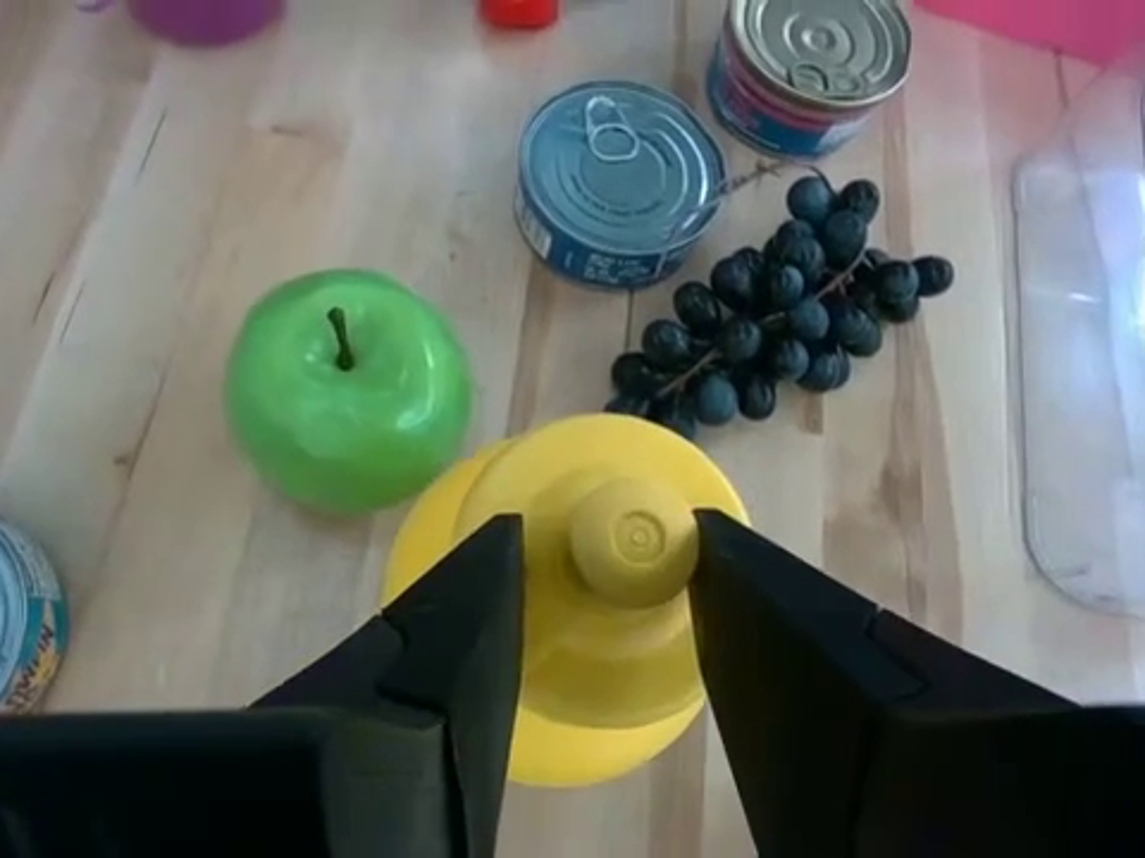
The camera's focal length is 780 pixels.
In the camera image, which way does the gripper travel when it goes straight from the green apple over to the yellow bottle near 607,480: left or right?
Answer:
right
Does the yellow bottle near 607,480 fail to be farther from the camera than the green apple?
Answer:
yes
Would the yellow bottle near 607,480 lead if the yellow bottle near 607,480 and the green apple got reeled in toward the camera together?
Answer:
yes
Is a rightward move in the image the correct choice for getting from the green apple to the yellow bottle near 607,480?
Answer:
yes
